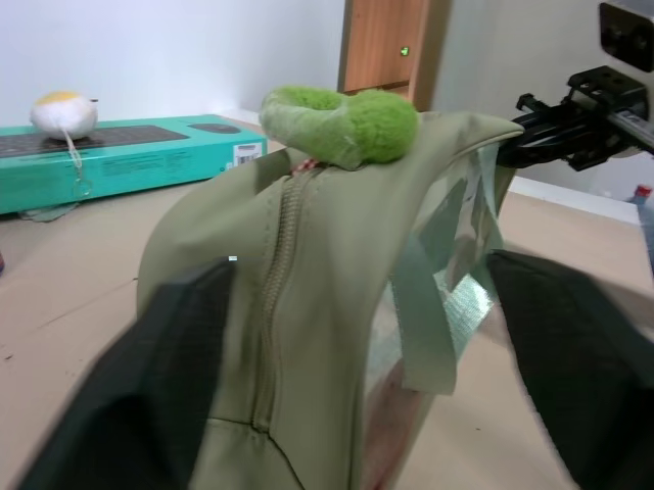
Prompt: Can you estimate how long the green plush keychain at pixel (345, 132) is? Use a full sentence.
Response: In the real world, the longest dimension of the green plush keychain at pixel (345, 132) is about 0.050 meters.

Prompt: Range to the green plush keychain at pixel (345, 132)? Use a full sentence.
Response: From the viewpoint of this photo, the green plush keychain at pixel (345, 132) is 0.116 meters away.

